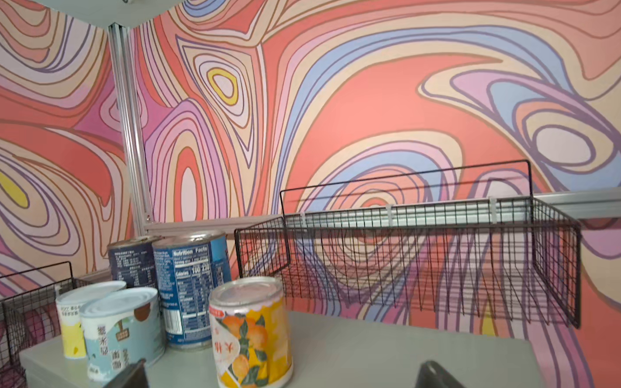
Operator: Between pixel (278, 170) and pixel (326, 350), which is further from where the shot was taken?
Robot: pixel (278, 170)
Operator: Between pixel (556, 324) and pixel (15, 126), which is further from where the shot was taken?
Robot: pixel (15, 126)
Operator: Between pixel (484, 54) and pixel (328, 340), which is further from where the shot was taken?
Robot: pixel (484, 54)
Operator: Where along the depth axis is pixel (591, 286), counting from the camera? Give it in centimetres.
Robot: 41.9 cm
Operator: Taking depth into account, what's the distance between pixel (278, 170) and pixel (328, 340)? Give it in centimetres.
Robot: 36.8 cm
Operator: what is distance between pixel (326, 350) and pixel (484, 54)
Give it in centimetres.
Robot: 44.2 cm
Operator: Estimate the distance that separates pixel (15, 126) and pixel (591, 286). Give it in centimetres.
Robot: 97.9 cm
